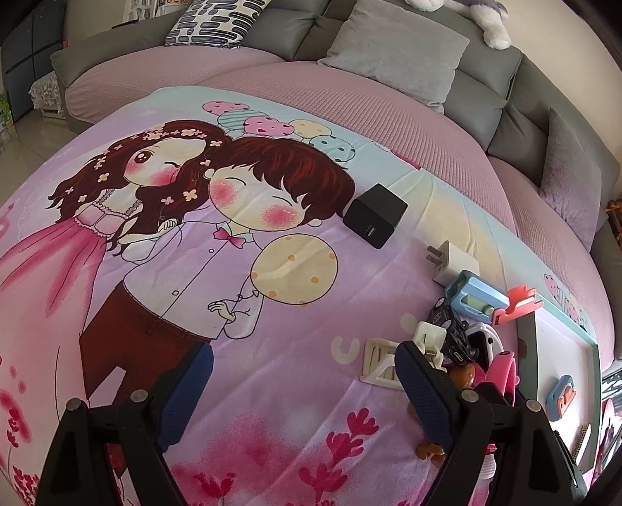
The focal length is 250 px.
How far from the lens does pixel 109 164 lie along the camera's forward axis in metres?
0.196

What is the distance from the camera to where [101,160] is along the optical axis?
0.196 metres

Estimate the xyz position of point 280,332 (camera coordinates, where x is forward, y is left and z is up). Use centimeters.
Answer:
(15.5, 1.9, -5.0)

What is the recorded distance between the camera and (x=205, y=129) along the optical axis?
0.832 ft

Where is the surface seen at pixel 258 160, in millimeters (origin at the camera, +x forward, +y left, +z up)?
(241, 52, 94)

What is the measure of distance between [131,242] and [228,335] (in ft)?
0.359

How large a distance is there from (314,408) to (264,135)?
277 mm

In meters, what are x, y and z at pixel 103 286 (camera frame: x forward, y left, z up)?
(0.135, 0.147, -0.020)

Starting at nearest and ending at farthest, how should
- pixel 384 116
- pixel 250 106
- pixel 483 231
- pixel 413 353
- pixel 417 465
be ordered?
pixel 413 353, pixel 417 465, pixel 483 231, pixel 250 106, pixel 384 116

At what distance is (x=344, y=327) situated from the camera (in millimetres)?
168

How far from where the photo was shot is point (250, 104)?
33.0cm

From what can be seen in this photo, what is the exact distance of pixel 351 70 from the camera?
23.65 inches

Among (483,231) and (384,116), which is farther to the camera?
(384,116)

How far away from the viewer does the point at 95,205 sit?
170mm

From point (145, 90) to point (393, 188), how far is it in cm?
62.6

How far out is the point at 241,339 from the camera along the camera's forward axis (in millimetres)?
146

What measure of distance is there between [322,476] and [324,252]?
16.1 cm

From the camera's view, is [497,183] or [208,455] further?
[497,183]

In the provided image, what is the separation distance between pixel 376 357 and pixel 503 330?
0.172 m

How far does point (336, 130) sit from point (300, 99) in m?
0.137

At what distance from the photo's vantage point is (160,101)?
11.57 inches

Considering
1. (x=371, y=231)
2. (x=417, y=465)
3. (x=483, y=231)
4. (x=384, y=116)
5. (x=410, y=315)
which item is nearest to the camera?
(x=417, y=465)

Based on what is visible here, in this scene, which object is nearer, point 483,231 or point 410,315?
point 410,315
